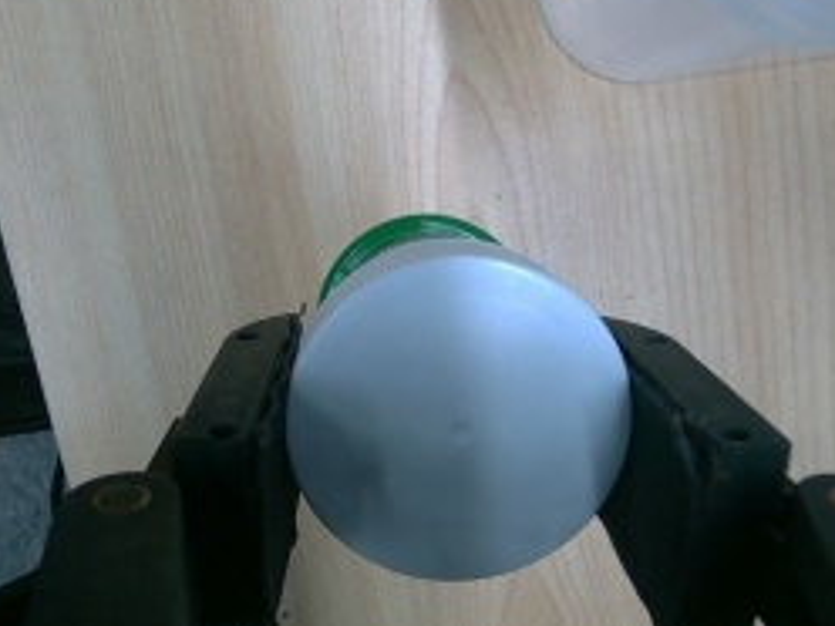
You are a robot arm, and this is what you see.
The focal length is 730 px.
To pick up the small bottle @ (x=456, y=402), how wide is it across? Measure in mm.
41 millimetres
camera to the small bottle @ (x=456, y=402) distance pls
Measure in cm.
8.5 centimetres
